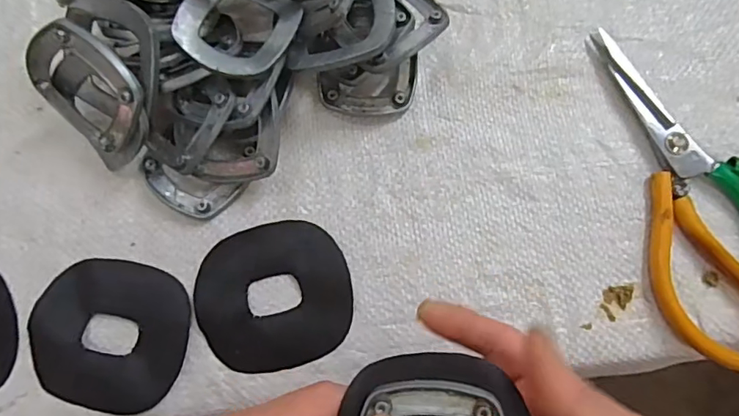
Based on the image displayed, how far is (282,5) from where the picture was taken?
283 millimetres

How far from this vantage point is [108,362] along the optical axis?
27.0 centimetres

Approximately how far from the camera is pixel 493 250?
0.283 m

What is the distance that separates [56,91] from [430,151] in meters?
0.204

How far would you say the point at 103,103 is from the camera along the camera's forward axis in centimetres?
28.3

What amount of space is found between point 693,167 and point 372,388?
0.211 meters

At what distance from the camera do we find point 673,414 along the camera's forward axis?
36.04 inches

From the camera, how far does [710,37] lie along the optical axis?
0.993 feet

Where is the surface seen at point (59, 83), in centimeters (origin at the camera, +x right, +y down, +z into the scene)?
(-16.2, -6.5, 26.9)

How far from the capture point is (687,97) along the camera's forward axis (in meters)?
0.296

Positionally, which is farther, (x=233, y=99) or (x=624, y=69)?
(x=624, y=69)

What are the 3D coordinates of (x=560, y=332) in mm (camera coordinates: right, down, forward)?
(101, 66, 274)

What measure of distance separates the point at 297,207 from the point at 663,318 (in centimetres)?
20.5

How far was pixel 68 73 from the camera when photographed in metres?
0.265

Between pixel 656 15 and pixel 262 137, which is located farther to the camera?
pixel 656 15

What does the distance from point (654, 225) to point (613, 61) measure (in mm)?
97

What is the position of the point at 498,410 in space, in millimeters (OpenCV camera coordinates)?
(50, 79, 200)

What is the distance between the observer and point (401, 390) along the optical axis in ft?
0.694

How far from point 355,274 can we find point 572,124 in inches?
5.95

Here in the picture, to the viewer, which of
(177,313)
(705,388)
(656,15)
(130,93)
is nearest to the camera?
(130,93)

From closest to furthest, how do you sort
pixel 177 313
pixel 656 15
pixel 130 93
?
pixel 130 93, pixel 177 313, pixel 656 15

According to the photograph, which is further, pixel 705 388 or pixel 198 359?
pixel 705 388

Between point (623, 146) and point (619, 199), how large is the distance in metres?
0.031
